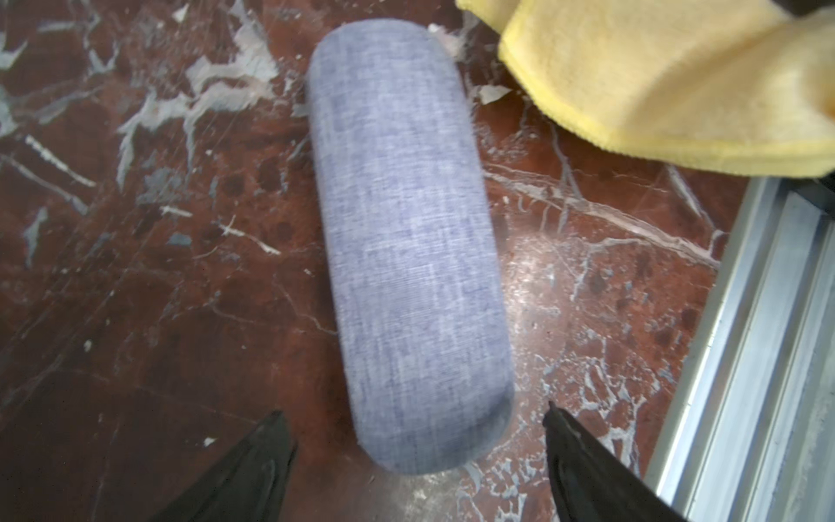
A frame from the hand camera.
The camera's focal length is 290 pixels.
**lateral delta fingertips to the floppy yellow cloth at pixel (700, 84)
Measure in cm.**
Just about 9 cm right.

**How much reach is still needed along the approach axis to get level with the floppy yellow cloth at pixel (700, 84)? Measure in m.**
Close to 0.05 m.

